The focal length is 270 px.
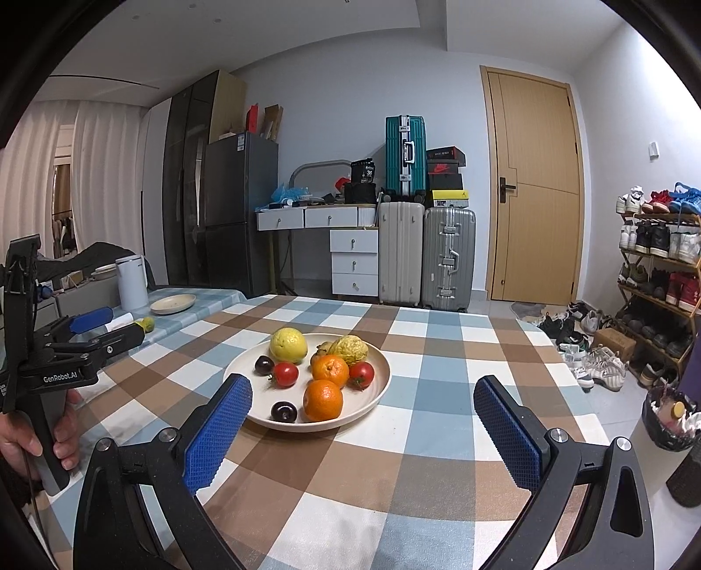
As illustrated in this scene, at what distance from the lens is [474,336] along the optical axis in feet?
1.481

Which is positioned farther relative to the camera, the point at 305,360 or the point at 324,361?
the point at 305,360

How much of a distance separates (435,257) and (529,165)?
53.57 inches

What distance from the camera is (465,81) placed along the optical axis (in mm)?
1705

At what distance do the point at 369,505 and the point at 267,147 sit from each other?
8.706 ft

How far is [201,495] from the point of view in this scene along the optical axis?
0.146 meters

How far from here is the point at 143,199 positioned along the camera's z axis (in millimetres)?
2341

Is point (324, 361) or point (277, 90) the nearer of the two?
point (324, 361)

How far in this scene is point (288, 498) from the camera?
0.531ft

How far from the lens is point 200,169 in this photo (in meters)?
2.058

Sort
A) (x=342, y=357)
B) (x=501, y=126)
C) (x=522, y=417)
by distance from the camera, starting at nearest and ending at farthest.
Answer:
(x=522, y=417), (x=342, y=357), (x=501, y=126)

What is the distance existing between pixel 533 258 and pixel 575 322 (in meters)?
0.727

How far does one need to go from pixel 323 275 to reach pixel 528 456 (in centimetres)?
249.8

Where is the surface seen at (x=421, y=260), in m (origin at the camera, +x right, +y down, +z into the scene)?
(0.406, -0.296, 1.835)

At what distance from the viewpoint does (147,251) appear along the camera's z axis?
8.338 ft

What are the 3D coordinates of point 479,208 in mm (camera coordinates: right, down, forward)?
(1004, -818, 2074)

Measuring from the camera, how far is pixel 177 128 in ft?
6.460

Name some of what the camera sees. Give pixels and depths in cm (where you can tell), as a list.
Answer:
- plate [377, 385]
- oranges [323, 400]: 23.3 cm
